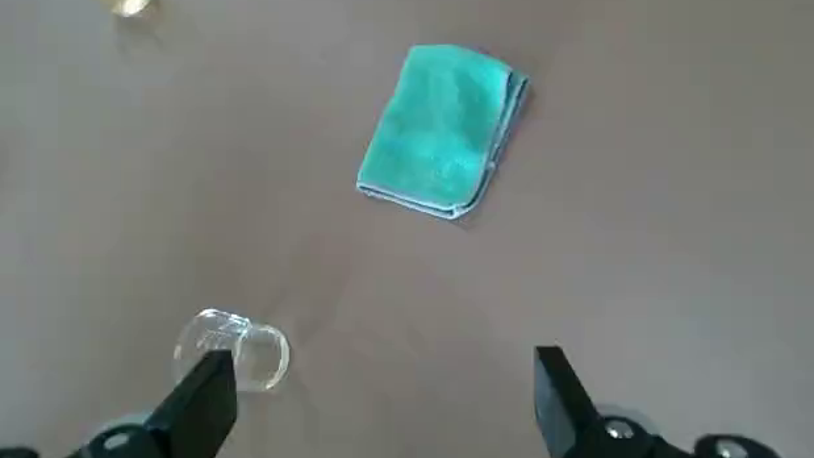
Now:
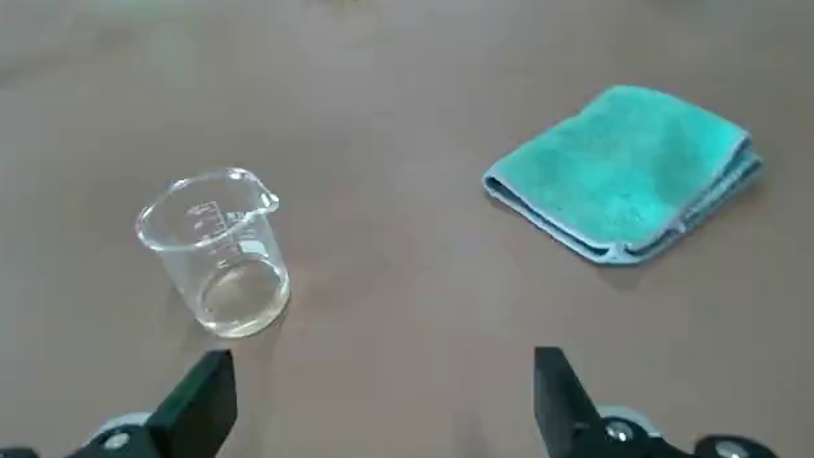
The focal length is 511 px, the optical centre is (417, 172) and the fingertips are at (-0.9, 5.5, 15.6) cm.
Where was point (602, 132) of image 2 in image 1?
[418, 104]
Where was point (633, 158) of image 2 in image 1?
[445, 120]
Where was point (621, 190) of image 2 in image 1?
[446, 153]
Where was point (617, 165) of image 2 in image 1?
[437, 131]
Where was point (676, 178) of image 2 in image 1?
[477, 126]
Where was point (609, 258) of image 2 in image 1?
[457, 215]
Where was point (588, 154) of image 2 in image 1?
[416, 130]
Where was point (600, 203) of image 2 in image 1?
[437, 170]
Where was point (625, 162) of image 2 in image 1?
[441, 126]
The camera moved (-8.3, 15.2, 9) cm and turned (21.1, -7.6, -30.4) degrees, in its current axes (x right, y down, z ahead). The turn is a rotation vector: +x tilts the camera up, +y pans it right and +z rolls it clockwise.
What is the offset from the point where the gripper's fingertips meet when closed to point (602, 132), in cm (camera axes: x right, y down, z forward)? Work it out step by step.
Match in image 1: (418, 104)
Lens distortion: small
Without the rotation = (418, 104) rotated by (-21.1, 7.6, 30.4) degrees = (470, 315)
Disparity in y = 315 − 132 = 183 px
Pixels from centre = 315 − 172 = 143 px
Depth = (focal length × move down − pixels from centre × move ahead) / disparity = (511 × 15.2 − 143 × 9) / 183 = (7767.2 − 1287) / 183 = 6480.2 / 183 = 35.4 cm
Right of the camera = (x − centre x) × depth / focal length = (602 − 417) × 35.4 / 511 = 12.8 cm
Down from the camera = (y − centre y) × depth / focal length = (132 − 172) × 35.4 / 511 = -2.8 cm
From the fingertips = (right, down, depth) − fingertips = (12.8, -2.8, 35.4) − (-0.9, 5.5, 15.6) = (13.7, -8.3, 19.8) cm
Would the fingertips close on that exact spot? no
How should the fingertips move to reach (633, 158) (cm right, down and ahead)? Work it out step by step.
Match in image 1: (445, 120)
Lens distortion: small
Without the rotation = (445, 120) rotated by (-21.1, 7.6, 30.4) degrees = (486, 345)
Disparity in y = 345 − 158 = 187 px
Pixels from centre = 345 − 172 = 173 px
Depth = (focal length × move down − pixels from centre × move ahead) / disparity = (511 × 15.2 − 173 × 9) / 187 = (7767.2 − 1557) / 187 = 6210.2 / 187 = 33.2 cm
Right of the camera = (x − centre x) × depth / focal length = (633 − 417) × 33.2 / 511 = 14.0 cm
Down from the camera = (y − centre y) × depth / focal length = (158 − 172) × 33.2 / 511 = -0.9 cm
From the fingertips = (right, down, depth) − fingertips = (14.0, -0.9, 33.2) − (-0.9, 5.5, 15.6) = (14.9, -6.4, 17.6) cm
Would the fingertips close on that exact spot? no
